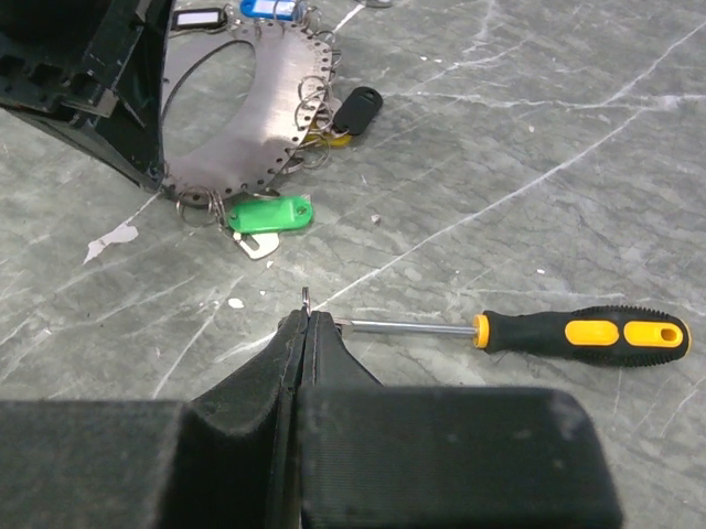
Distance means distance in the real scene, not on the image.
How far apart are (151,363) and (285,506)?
7.78 inches

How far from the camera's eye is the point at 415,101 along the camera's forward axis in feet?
1.084

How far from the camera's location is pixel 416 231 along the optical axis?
0.283 m

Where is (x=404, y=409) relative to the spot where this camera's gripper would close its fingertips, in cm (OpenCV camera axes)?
(1.6, -0.8, -11.6)

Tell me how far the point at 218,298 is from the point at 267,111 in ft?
0.443

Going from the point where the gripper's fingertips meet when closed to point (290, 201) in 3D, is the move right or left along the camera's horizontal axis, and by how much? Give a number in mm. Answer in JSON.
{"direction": "left", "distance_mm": 24}

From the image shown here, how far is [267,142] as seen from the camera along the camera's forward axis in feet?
0.987

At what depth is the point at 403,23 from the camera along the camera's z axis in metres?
0.367

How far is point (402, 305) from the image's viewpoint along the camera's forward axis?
262 mm

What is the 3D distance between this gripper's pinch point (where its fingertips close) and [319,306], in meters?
0.109

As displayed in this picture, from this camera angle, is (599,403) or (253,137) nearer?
(599,403)

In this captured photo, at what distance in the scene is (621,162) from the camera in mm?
319

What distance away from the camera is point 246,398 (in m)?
0.080

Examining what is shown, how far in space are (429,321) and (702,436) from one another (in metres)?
0.143

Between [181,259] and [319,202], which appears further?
[319,202]

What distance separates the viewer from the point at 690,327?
26.9 cm

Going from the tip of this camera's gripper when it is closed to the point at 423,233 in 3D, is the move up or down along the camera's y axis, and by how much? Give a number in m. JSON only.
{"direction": "up", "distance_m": 0.036}

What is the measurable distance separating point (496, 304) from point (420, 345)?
50 millimetres

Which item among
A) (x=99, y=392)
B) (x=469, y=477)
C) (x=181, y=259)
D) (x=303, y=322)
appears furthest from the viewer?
(x=181, y=259)

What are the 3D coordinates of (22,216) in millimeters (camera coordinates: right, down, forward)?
(-194, -28, 269)

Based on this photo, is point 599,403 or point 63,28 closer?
point 63,28

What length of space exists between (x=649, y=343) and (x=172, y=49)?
0.350 m

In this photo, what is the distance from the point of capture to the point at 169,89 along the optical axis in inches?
12.60

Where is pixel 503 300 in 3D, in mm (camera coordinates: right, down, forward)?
(82, 20, 268)

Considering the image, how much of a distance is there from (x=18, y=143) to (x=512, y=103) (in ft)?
1.078

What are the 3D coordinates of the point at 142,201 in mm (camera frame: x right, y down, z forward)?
(-126, -38, 279)

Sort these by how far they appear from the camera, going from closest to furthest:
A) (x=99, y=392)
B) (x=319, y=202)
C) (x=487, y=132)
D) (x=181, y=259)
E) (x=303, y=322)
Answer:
(x=303, y=322) → (x=99, y=392) → (x=181, y=259) → (x=319, y=202) → (x=487, y=132)
